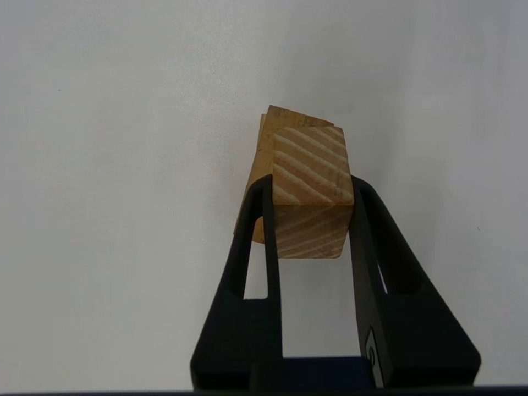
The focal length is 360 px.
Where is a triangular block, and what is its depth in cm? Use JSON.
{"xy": [312, 183], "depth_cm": 11.4}
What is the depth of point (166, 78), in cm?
18.4
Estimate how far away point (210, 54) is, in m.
0.183
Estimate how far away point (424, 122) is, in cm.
19.6
